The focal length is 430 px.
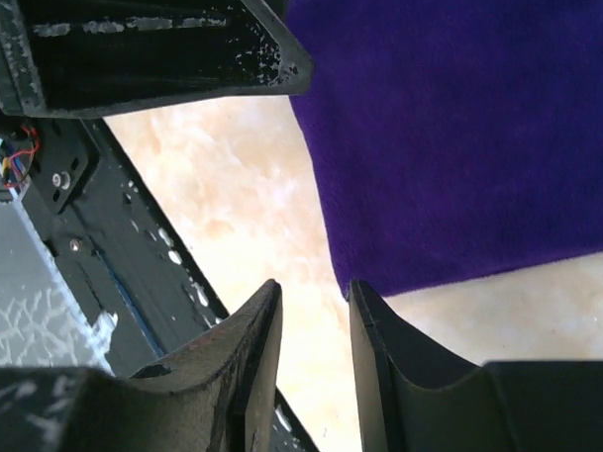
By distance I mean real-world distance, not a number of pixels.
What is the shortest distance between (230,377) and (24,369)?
0.04m

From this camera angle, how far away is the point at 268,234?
24.9 cm

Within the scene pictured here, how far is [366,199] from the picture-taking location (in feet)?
0.65

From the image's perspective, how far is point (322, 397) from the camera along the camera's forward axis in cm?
24.0

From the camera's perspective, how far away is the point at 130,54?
0.392 feet

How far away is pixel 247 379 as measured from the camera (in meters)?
0.08

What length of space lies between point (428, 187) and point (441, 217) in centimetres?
1.4

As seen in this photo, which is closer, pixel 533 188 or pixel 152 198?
pixel 533 188

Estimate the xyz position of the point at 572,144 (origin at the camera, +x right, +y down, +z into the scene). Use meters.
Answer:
(0.103, -0.031, 0.155)

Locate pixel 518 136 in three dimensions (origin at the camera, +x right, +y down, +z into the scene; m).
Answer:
(0.086, -0.035, 0.163)

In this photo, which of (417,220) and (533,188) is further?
(417,220)

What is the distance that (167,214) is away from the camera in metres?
0.29

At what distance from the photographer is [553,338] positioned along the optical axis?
17.3 centimetres

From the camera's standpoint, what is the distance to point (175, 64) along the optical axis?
12.5cm

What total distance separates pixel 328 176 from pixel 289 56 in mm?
84

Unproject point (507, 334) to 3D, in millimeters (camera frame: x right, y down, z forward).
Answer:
(92, 48, 183)

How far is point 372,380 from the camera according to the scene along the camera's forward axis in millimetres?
83

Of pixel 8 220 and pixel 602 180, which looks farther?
pixel 8 220

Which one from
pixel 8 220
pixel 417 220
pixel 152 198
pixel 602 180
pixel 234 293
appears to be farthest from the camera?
pixel 8 220

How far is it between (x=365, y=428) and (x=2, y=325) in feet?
1.44

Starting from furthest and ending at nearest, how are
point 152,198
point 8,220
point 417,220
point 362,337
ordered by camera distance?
1. point 8,220
2. point 152,198
3. point 417,220
4. point 362,337

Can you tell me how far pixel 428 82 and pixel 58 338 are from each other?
13.87 inches

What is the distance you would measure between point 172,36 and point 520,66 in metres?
0.13
